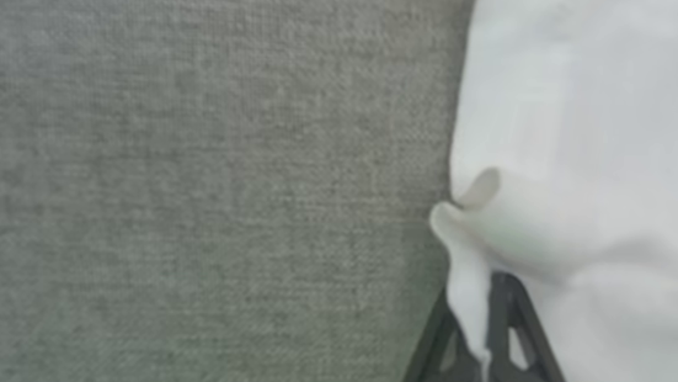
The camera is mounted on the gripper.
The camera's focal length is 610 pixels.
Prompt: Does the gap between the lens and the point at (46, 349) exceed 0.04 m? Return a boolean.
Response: true

